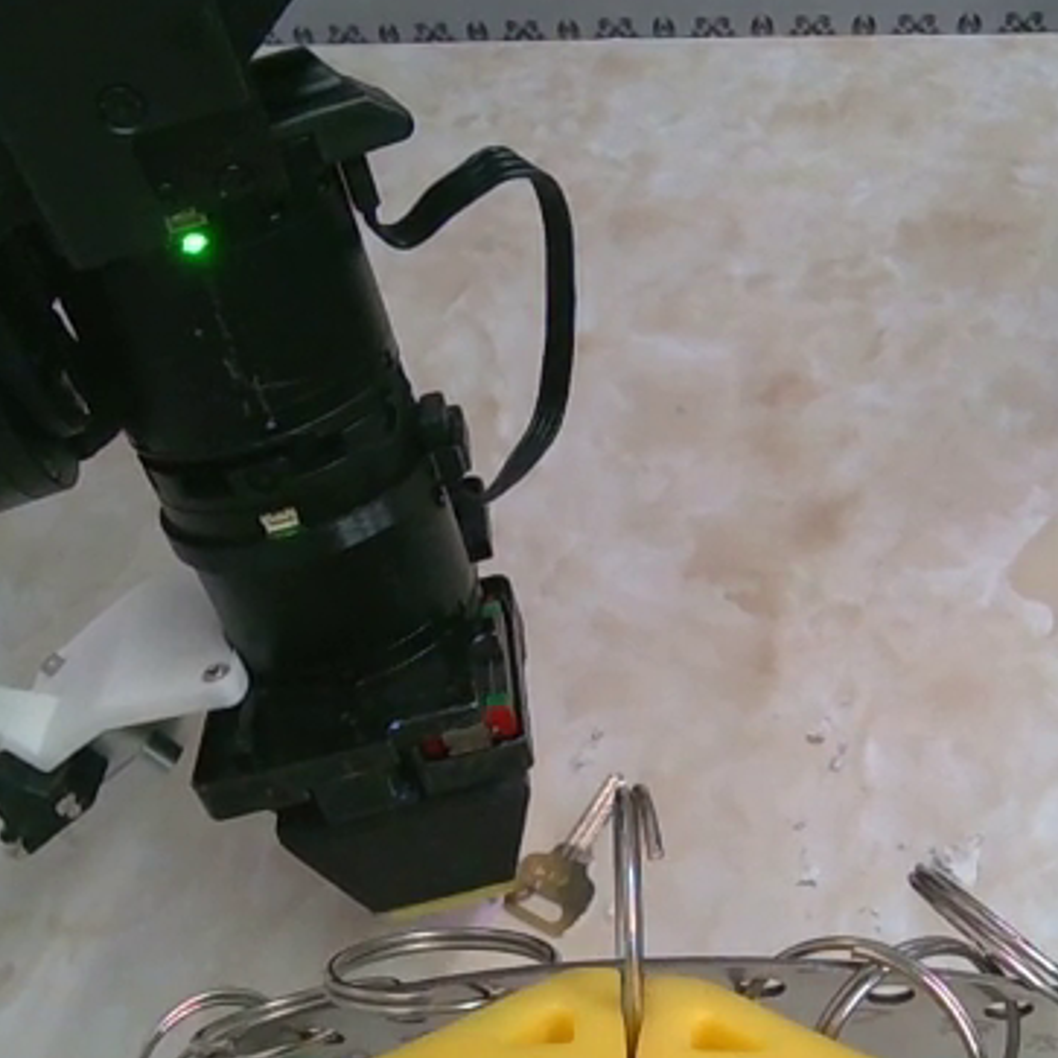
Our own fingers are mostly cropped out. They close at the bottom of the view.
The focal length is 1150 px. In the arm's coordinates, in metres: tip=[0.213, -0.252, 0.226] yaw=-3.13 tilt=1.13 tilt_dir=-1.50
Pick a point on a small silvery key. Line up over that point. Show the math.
Small silvery key: pixel (558, 890)
Going straight down, the gripper lands: below the image
Error right in the image ≈ -0.046 m
Error up in the image ≈ 0.113 m
Image right, in the arm's axes = (cos(yaw), sin(yaw)) = (cos(-3.13), sin(-3.13)) = (-1.000, -0.012)
Image up, in the arm's axes = (-sin(yaw), cos(yaw)) = (0.012, -1.000)
Move = error right · image right + error up · image up = -0.046 · (-1.000, -0.012) + 0.113 · (0.012, -1.000) = (0.047, -0.112) m
New position = tip + move = (0.213, -0.252) + (0.047, -0.112) = (0.260, -0.364) m
Distance to move = √(0.047² + (-0.112)²) = 0.121 m
Lined up before moving (within 0.02 m)? 0.121 ≥ 0.02, so no
